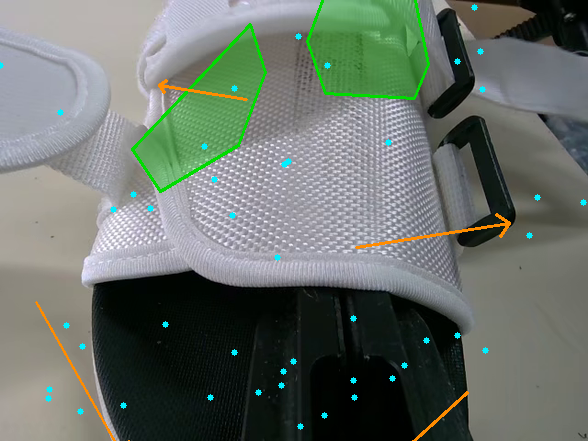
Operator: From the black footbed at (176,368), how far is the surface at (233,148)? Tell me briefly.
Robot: Somewhere around 5.9 centimeters.
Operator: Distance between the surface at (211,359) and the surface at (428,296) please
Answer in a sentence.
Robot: It comes to 5.7 centimeters.
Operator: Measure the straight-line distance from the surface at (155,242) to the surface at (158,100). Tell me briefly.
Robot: roughly 4.0 centimeters
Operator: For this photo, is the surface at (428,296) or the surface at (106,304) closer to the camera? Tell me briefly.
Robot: The surface at (428,296), by the look of it.
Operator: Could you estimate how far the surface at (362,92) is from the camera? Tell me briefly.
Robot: Estimated at 9.0 centimeters.
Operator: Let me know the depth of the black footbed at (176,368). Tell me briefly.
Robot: 9.3 centimeters or so.
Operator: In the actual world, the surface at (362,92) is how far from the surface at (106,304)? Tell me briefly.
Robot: Approximately 9.1 centimeters.
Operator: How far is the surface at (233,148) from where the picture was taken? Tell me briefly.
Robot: Depth: 8.8 centimeters.
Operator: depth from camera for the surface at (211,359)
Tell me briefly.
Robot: Around 9.4 centimeters.
